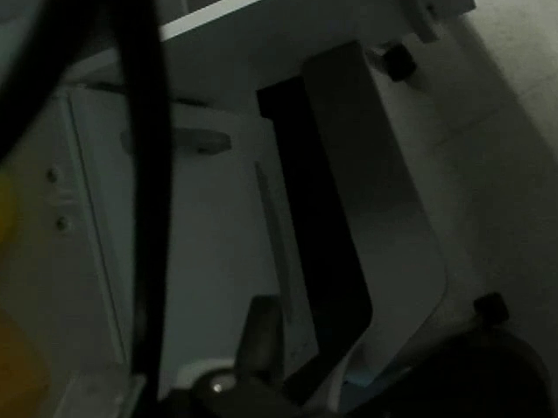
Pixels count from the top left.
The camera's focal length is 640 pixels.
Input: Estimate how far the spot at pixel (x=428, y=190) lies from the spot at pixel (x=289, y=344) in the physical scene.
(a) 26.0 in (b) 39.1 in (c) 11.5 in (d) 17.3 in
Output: a
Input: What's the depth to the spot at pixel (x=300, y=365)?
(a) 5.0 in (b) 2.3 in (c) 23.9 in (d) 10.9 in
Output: c
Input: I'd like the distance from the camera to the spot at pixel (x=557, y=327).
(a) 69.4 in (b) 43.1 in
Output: b
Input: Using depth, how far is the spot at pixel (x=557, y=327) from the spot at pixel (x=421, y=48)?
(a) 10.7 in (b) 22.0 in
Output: b
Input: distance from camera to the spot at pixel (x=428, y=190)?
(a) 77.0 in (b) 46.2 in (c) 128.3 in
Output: b
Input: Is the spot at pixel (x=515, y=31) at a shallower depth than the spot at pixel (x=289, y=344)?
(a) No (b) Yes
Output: a
